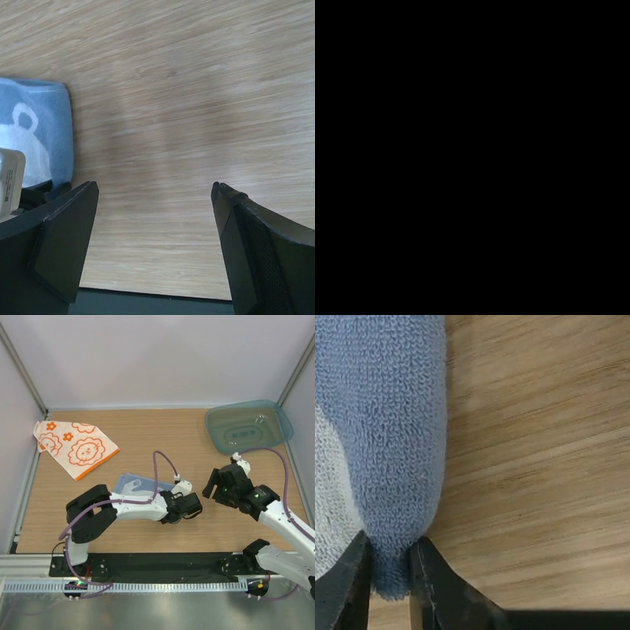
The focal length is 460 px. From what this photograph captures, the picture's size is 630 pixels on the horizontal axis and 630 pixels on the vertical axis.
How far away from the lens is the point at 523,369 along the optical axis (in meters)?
0.133

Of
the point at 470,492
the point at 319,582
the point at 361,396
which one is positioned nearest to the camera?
the point at 319,582

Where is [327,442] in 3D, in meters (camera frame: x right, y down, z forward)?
(-0.043, -0.009, 0.132)

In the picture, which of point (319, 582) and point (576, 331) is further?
point (576, 331)

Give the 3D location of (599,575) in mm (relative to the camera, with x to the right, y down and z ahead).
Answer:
(38, 31, 147)

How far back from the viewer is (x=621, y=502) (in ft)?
0.458

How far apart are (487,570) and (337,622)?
8.2cm

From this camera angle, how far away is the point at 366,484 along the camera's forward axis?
0.129 m

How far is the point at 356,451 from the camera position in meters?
0.128

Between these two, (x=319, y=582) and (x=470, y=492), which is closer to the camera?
(x=319, y=582)

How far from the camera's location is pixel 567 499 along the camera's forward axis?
5.57 inches

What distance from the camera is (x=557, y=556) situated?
147mm

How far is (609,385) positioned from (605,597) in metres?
0.065

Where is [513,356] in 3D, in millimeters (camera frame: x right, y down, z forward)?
(11, -32, 132)

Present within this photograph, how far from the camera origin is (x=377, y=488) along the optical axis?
0.129 metres

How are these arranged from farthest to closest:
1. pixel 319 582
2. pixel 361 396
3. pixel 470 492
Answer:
1. pixel 470 492
2. pixel 361 396
3. pixel 319 582

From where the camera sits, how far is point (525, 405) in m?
0.136

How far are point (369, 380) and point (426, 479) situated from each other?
31 millimetres

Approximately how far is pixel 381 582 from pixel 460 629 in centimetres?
6.9

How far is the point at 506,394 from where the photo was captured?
0.444 feet

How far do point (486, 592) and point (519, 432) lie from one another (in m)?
0.054

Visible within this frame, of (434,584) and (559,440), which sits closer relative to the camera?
(434,584)

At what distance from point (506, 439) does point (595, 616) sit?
10.4 cm
